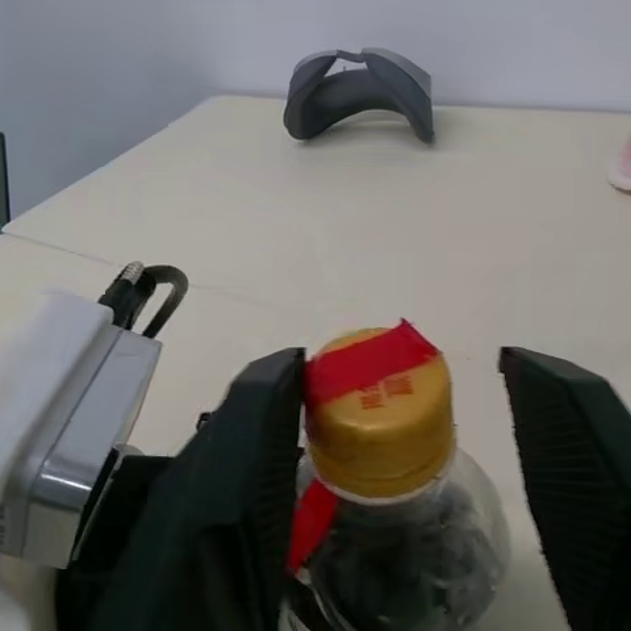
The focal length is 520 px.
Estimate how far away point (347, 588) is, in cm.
11.3
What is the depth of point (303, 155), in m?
0.58
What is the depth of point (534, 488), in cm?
8.6
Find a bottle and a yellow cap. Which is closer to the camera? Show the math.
Bottle: pixel (412, 555), depth ≈ 11.2 cm
Yellow cap: pixel (381, 439), depth ≈ 8.7 cm
Comparison: 8.7 < 11.2
Answer: yellow cap
